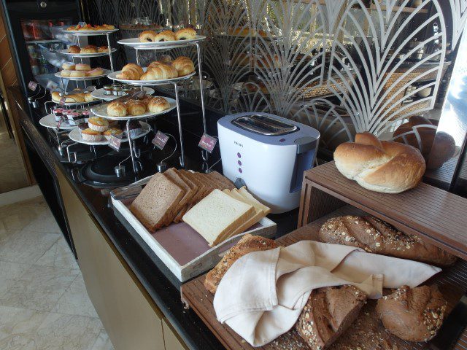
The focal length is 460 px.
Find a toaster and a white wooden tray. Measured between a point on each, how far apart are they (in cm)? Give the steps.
Toaster: at (267, 156), depth ≈ 103.9 cm
White wooden tray: at (184, 242), depth ≈ 101.7 cm
Gap across the image ≈ 26.7 cm
Depth gap = 103.9 − 101.7 = 2.2 cm
Straight-line distance = √(gap across the image² + depth gap²) = √(26.7² + 2.2²) = 26.8 cm
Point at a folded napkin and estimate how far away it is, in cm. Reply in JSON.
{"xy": [295, 278], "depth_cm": 76.2}
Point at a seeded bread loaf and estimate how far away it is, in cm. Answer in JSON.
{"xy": [381, 240], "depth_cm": 86.1}
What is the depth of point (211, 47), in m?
1.47
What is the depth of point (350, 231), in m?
0.89
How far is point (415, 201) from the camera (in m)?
0.83
